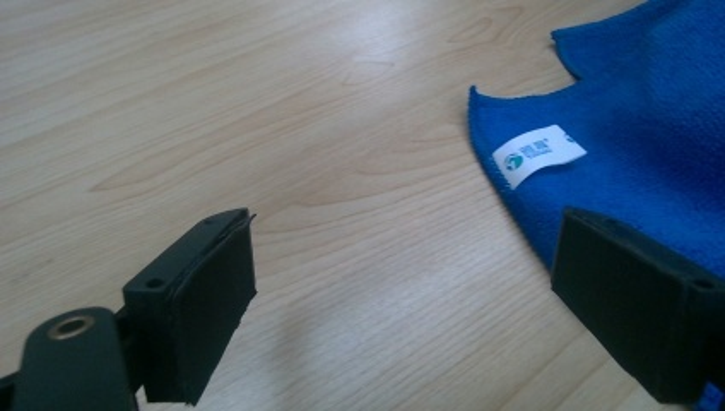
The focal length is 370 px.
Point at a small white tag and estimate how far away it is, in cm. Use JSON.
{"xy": [544, 148], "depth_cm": 15.4}
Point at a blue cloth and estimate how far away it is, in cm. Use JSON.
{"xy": [640, 112], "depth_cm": 15.3}
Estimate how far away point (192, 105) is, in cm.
18.5
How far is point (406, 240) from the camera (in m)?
0.148
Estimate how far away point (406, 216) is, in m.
0.154
